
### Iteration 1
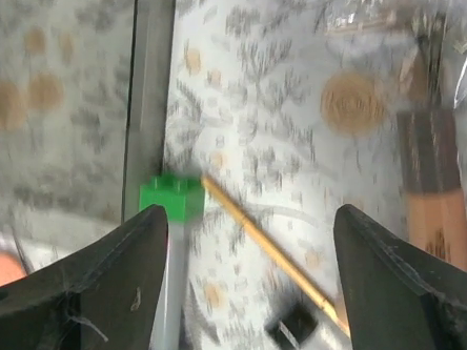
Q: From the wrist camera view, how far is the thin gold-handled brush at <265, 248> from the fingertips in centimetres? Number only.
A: 15.4

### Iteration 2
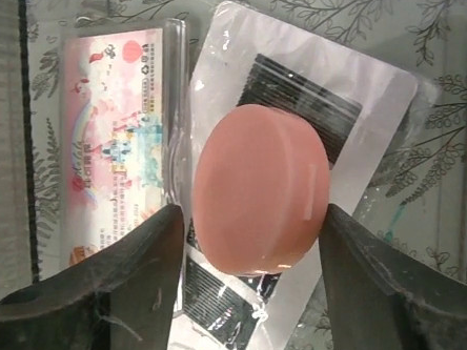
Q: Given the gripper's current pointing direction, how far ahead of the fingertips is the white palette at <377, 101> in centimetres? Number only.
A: 3.4
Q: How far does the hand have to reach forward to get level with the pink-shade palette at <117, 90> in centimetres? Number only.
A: 5.4

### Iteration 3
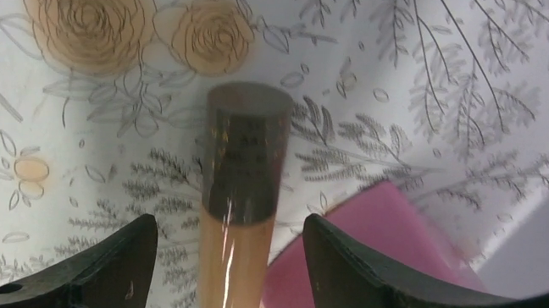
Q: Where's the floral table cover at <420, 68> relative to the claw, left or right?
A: right
